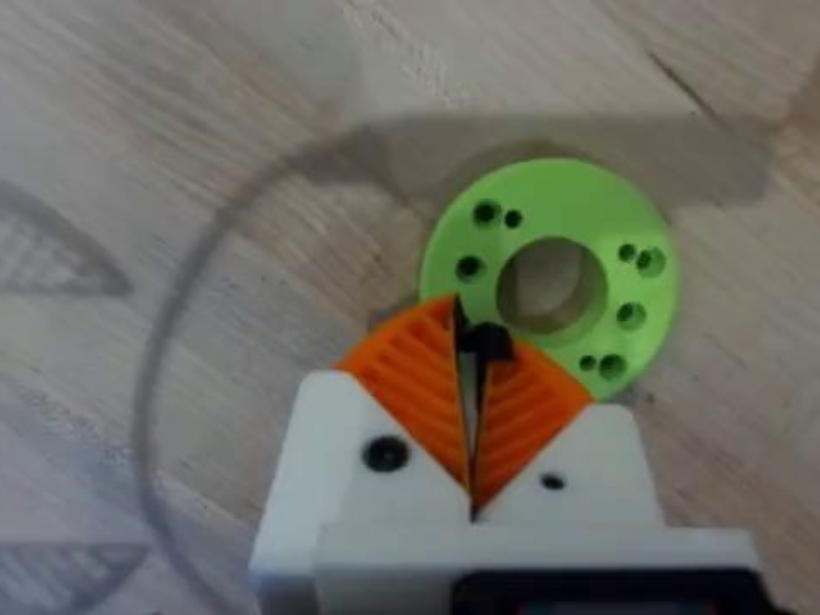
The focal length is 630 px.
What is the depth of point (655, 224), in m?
0.21
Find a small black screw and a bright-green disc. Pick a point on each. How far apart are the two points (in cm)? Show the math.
Small black screw: at (386, 453), depth: about 13.8 cm
Bright-green disc: at (552, 197), depth: about 20.2 cm
Gap in the image plane: about 8.1 cm
Depth gap = 20.2 - 13.8 = 6.4 cm
Straight-line distance = sqrt(gap in the image plane^2 + depth gap^2) = sqrt(8.1^2 + 6.4^2) = 10.3 cm
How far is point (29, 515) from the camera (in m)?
0.23
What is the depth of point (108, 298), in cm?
22.0
